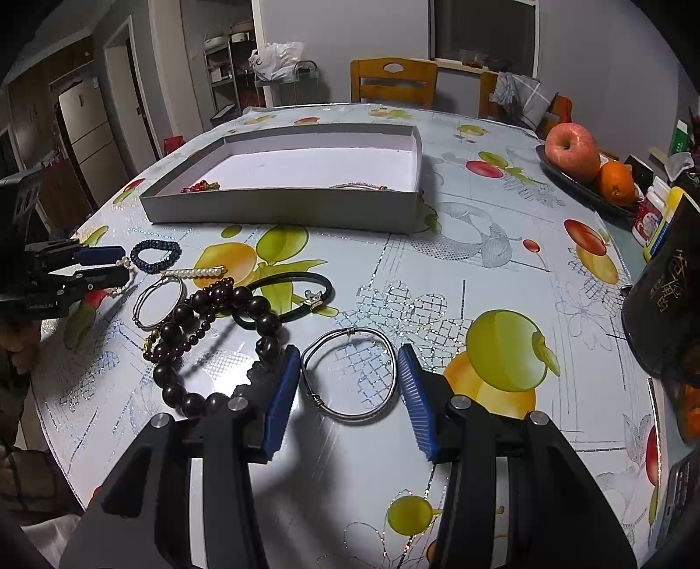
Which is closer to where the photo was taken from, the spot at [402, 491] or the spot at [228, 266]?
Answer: the spot at [402, 491]
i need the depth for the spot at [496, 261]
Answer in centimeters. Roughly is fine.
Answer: It's 18 centimetres away.
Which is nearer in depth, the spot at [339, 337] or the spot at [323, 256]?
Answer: The spot at [339, 337] is the nearer one.
